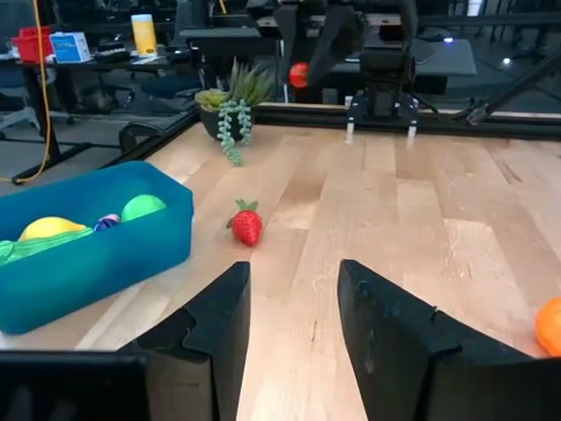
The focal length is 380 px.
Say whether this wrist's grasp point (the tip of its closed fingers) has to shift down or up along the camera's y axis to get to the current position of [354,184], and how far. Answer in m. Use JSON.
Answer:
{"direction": "up", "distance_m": 0.055}

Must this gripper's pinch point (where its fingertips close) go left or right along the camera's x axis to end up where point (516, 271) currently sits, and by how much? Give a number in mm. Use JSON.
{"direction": "right", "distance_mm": 205}

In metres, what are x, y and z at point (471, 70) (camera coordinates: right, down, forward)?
(0.418, -0.307, 0.860)

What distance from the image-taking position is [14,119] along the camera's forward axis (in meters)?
3.223

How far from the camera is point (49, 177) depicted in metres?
2.483

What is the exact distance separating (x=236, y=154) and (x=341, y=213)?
0.217 metres

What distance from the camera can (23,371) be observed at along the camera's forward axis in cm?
3.3

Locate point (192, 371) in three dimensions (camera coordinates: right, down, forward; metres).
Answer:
(-0.012, 0.022, 0.052)

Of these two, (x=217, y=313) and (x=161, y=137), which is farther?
(x=161, y=137)

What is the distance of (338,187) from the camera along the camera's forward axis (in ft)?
1.626

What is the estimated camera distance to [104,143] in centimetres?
306.2

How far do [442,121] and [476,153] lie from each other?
107 mm

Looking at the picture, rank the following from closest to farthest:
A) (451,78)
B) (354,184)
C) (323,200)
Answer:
(323,200) → (354,184) → (451,78)

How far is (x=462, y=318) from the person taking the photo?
0.972ft

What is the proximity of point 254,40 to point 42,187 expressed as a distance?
796mm

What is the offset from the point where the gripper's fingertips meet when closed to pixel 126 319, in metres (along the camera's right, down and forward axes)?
(-0.123, 0.065, 0.177)

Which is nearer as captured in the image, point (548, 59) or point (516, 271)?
point (516, 271)

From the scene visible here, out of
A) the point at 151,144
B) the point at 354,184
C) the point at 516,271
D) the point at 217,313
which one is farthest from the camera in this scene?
the point at 151,144

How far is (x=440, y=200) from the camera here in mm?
465

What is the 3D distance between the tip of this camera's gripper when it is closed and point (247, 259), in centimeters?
25.6

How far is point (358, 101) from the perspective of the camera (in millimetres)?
719

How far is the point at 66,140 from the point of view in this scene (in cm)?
311.7

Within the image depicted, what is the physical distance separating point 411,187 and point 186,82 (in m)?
2.653

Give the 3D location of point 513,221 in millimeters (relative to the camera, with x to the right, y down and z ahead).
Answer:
(249, 12, 422)

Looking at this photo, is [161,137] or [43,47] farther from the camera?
[43,47]

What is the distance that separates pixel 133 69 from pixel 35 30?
795 millimetres

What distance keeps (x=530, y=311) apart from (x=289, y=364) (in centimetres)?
19.4
